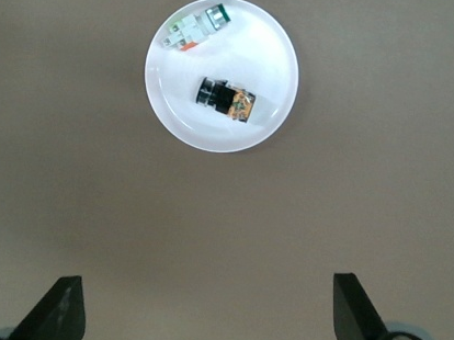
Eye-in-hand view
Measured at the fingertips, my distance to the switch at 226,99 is 35.3 cm.
